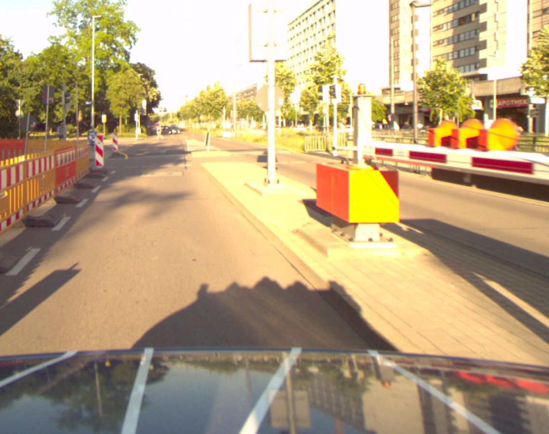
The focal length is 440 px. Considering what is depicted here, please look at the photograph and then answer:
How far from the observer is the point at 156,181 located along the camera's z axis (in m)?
12.5

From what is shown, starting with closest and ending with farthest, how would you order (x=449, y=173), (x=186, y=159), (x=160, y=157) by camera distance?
(x=449, y=173), (x=186, y=159), (x=160, y=157)

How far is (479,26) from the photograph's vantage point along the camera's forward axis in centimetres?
7776

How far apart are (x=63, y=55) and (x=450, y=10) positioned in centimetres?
7107

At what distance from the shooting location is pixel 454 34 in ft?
274

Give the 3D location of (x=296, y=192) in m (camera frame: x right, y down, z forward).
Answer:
(0.40, -0.52, 9.80)

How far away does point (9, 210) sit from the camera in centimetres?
552

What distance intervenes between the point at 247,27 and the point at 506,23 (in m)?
72.7

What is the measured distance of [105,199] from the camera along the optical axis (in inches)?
376

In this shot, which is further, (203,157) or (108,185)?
(203,157)

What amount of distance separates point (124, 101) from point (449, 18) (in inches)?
2461

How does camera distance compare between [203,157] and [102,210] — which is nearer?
[102,210]

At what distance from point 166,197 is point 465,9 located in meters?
85.1

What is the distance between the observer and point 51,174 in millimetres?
7910

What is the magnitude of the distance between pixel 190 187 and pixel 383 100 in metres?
74.9

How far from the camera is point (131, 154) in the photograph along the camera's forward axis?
24179mm

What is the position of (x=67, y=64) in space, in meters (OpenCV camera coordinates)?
(-24.16, -17.65, 45.82)

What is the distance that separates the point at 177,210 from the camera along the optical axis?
27.8 ft

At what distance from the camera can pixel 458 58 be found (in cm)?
8322

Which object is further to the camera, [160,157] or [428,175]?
[160,157]

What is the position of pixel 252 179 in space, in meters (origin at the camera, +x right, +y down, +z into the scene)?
(-0.62, -0.98, 11.92)

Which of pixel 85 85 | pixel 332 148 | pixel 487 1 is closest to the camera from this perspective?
pixel 332 148

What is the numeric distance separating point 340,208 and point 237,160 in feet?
46.7
